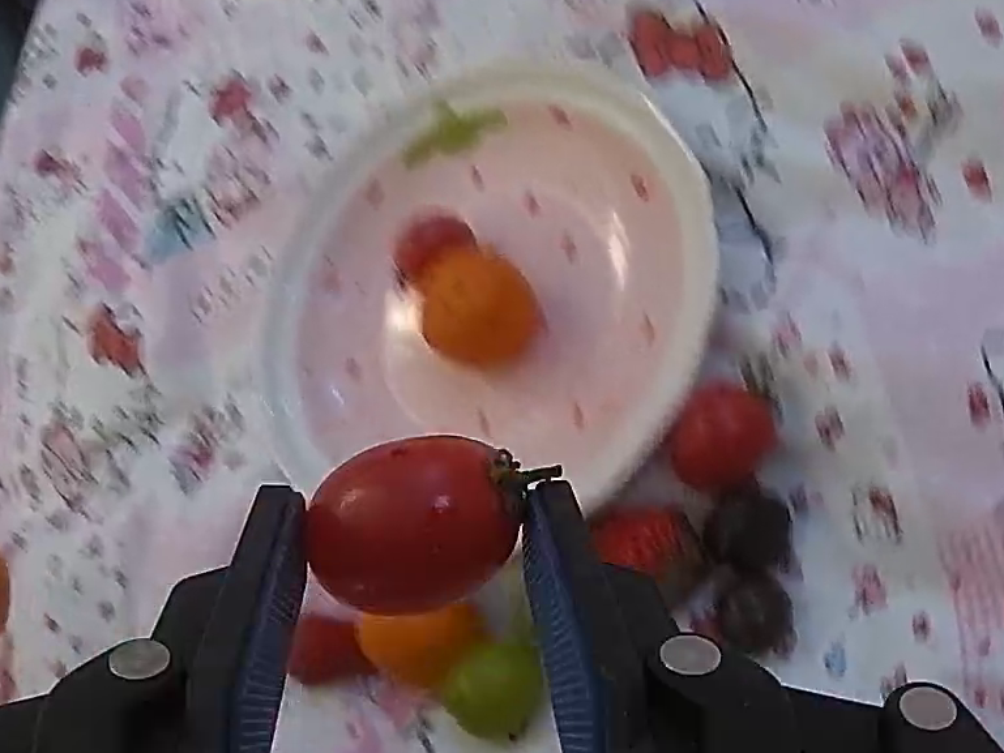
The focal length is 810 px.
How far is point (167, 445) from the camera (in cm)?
39.4
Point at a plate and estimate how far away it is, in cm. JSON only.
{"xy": [565, 174], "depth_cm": 31.6}
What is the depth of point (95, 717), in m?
0.066
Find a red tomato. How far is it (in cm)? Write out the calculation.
Location: (414, 521)
Edge pixels: (413, 439), (413, 612)
Size in the image = 612 - 439 = 173 px
Real size ≈ 2.8 cm
Depth = focal length · real size / size in the image = 810 · 2.8 / 173 = 13.1 cm
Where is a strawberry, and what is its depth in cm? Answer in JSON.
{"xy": [327, 645], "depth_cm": 27.6}
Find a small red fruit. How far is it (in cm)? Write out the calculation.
Location: (435, 232)
Edge pixels: (393, 264), (462, 220)
Size in the image = √((462 - 393)² + (264 - 220)²) = 82 px
Real size ≈ 3.2 cm
Depth = focal length · real size / size in the image = 810 · 3.2 / 82 = 31.6 cm
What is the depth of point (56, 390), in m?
0.441
